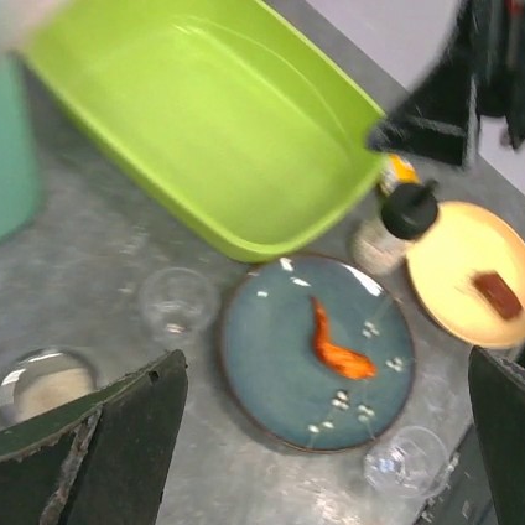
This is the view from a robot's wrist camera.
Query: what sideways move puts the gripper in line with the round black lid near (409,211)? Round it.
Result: 0.08 metres to the right
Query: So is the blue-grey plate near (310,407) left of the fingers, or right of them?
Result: left
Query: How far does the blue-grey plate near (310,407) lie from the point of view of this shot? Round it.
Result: roughly 0.49 metres
